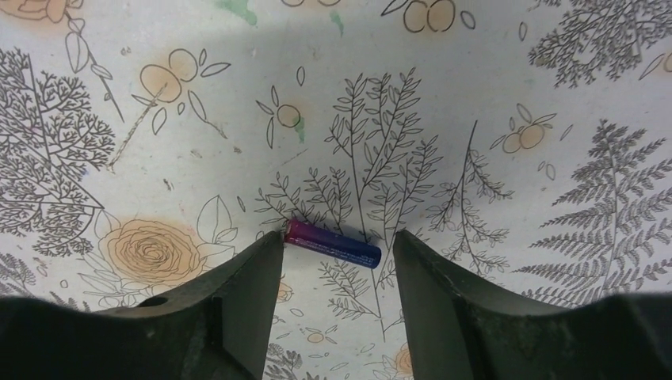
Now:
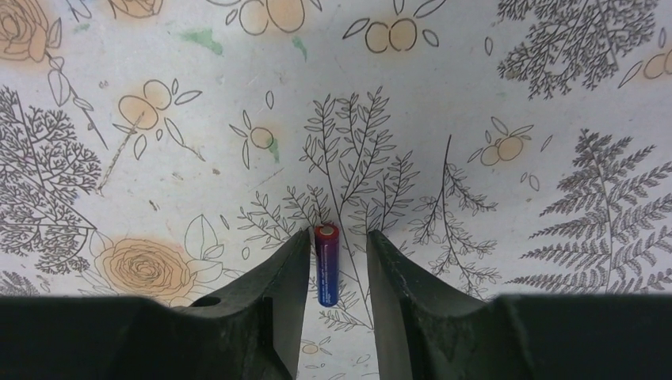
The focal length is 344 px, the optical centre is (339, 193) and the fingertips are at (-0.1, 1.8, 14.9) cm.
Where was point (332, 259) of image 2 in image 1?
[347, 245]
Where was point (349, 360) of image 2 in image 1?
[353, 349]
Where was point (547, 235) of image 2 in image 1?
[557, 225]
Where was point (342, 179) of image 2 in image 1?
[366, 162]
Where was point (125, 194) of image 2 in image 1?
[138, 171]
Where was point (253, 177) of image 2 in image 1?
[276, 157]
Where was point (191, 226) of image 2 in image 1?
[205, 208]
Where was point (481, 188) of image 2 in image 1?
[500, 176]
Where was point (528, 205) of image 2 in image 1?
[543, 194]
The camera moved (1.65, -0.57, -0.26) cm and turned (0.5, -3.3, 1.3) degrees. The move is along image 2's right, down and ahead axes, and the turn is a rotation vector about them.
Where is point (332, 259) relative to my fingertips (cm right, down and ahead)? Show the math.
In image 1: (347, 245)
Lens distortion: small
With the camera's turn undone = (347, 245) rotated by (-0.5, 3.3, -1.3) degrees = (368, 248)
Shift in x = 368 - 332 = 36 px
Pixels from centre = 368 - 339 = 29 px
Depth = (focal length × move right - pixels from centre × move ahead) / shift = (344 × 1.65 - 29 × (-0.26)) / 36 = (567.6 - (-7.54)) / 36 = 575.14 / 36 = 16.0 cm
Right of the camera = (x - centre x) × depth / focal length = (332 - 339) × 16.0 / 344 = -0.3 cm
Down from the camera = (y - centre y) × depth / focal length = (259 - 193) × 16.0 / 344 = 3.1 cm
Offset = (right, down, depth) - fingertips = (-0.3, 3.1, 16.0) - (-0.1, 1.8, 14.9) = (-0.2, 1.3, 1.1) cm
Between the fingers? maybe
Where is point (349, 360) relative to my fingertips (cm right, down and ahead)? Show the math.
In image 1: (353, 349)
Lens distortion: small
With the camera's turn undone = (353, 349) rotated by (-0.5, 3.3, -1.3) degrees = (377, 353)
Shift in x = 377 - 349 = 28 px
Pixels from centre = 377 - 339 = 38 px
Depth = (focal length × move right - pixels from centre × move ahead) / shift = (344 × 1.65 - 38 × (-0.26)) / 28 = (567.6 - (-9.88)) / 28 = 577.48 / 28 = 20.6 cm
Right of the camera = (x - centre x) × depth / focal length = (349 - 339) × 20.6 / 344 = 0.6 cm
Down from the camera = (y - centre y) × depth / focal length = (360 - 193) × 20.6 / 344 = 10.0 cm
Offset = (right, down, depth) - fingertips = (0.6, 10.0, 20.6) - (-0.1, 1.8, 14.9) = (0.7, 8.2, 5.7) cm
Between the fingers? no
